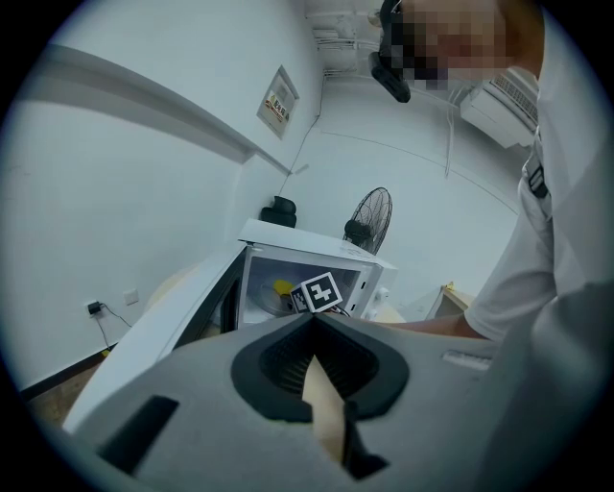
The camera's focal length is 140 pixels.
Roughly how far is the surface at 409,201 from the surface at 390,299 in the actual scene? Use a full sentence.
The segment joining the surface at 409,201 and the surface at 390,299 has a length of 1.178 m.
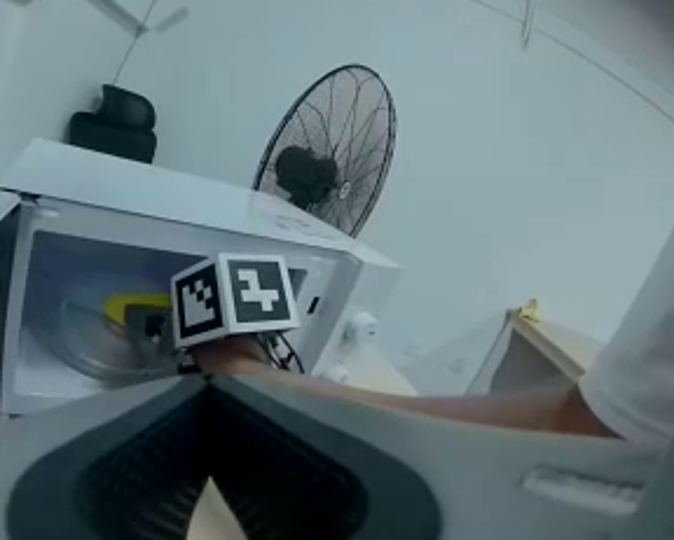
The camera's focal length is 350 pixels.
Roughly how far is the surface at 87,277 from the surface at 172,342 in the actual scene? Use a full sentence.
The segment joining the surface at 87,277 and the surface at 172,342 has a length of 0.285 m.
